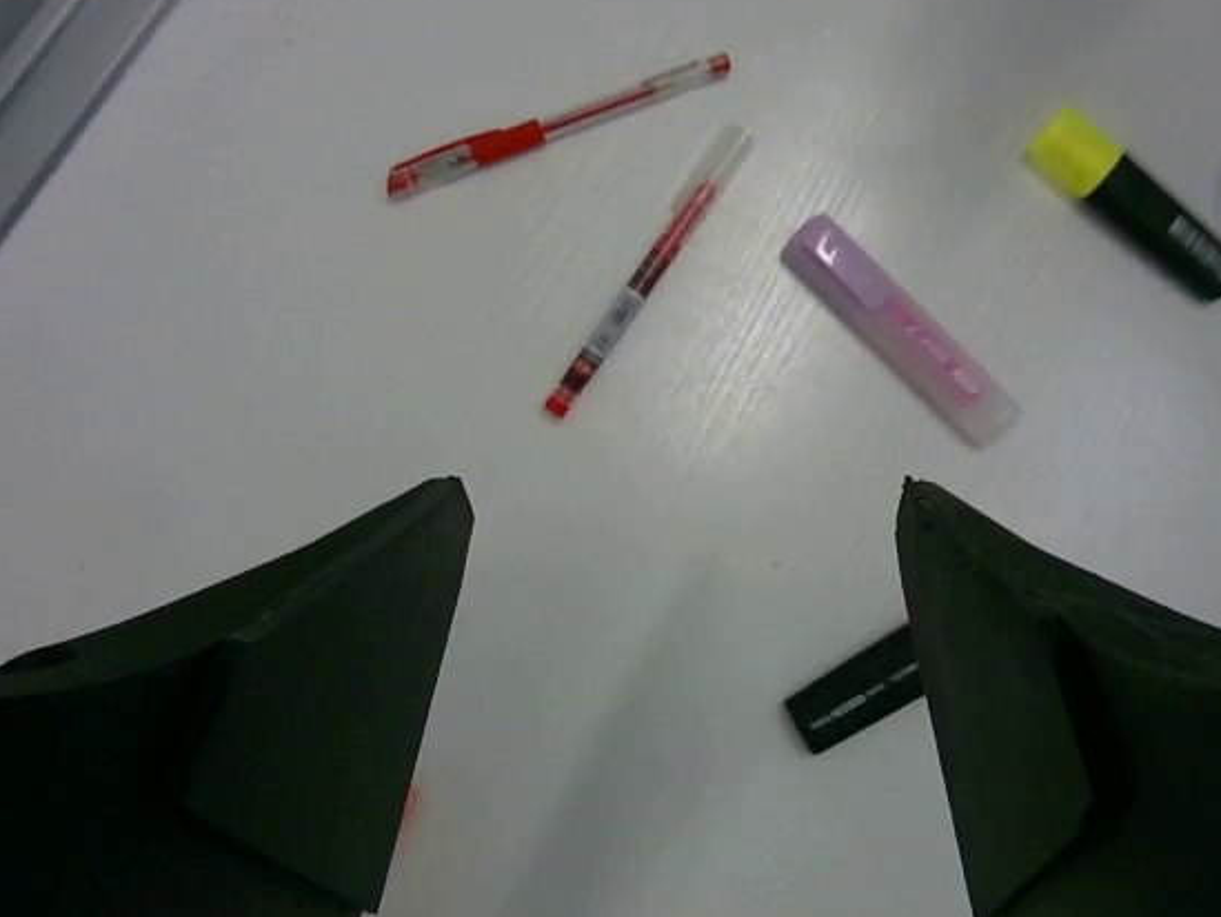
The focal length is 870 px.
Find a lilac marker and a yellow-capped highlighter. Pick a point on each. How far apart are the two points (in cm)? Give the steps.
Lilac marker: at (900, 331), depth ≈ 35.3 cm
Yellow-capped highlighter: at (1137, 203), depth ≈ 36.4 cm
Offset in the image plane ≈ 11.7 cm
Depth offset = 36.4 - 35.3 = 1.1 cm
Total distance = √(offset in the image plane² + depth offset²) = √(11.7² + 1.1²) = 11.8 cm
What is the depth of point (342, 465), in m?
0.336
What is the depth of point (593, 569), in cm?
34.0
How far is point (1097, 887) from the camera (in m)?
0.076
